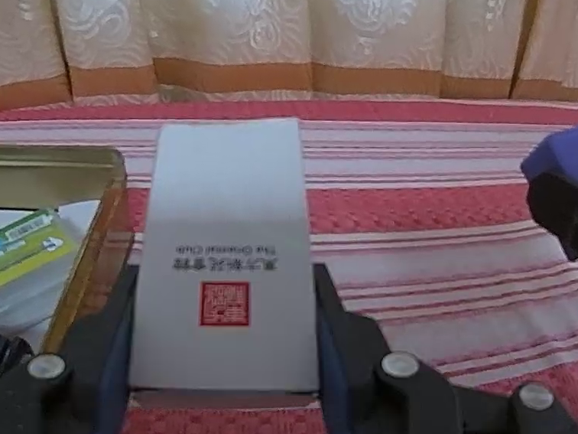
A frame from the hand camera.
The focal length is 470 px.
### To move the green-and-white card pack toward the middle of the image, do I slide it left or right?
Right.

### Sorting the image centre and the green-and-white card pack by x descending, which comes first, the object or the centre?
The centre.

